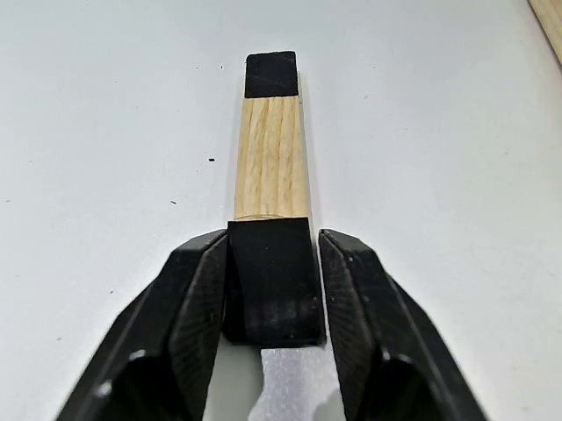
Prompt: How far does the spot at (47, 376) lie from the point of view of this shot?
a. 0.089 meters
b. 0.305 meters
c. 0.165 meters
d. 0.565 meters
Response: a

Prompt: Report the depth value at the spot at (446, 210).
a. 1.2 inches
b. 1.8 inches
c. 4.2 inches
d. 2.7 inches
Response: c

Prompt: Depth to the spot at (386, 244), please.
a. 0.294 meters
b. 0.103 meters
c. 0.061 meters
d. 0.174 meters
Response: b

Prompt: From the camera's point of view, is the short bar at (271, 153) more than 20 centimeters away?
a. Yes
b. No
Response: b

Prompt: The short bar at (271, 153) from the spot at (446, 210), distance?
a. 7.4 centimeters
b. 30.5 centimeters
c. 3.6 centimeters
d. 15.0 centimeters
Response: a

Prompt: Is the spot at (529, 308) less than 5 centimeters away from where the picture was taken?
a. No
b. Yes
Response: a

